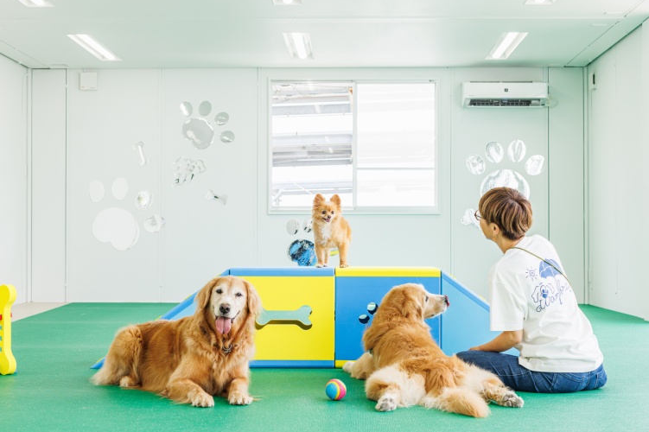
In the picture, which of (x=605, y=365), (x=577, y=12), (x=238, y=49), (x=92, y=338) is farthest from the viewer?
(x=238, y=49)

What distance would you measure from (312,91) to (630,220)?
4115 mm

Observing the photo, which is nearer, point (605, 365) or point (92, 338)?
point (605, 365)

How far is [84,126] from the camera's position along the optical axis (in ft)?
26.2

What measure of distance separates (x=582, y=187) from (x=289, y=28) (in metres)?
4.27

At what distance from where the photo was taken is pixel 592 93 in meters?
7.66

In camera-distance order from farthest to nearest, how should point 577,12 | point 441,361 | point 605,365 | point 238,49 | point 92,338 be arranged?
1. point 238,49
2. point 577,12
3. point 92,338
4. point 605,365
5. point 441,361

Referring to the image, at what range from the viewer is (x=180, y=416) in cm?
265

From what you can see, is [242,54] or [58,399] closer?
[58,399]

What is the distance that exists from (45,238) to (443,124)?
5415mm

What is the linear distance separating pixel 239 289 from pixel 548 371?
1547mm

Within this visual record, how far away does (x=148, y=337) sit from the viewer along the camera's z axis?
324cm

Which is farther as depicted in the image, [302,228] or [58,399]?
[302,228]

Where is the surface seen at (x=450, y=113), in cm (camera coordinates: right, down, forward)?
(163, -132, 784)

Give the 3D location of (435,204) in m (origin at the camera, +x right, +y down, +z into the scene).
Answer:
(1.44, -0.15, 7.82)

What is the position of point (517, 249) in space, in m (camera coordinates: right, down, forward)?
(0.92, 0.16, 2.91)

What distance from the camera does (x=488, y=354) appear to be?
3024 millimetres

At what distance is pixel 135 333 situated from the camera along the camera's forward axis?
3245mm

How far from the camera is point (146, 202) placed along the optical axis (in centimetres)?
790

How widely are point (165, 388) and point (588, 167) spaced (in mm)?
6473

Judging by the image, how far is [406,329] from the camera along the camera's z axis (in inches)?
120

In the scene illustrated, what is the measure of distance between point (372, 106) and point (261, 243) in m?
2.30

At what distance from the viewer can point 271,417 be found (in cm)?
265
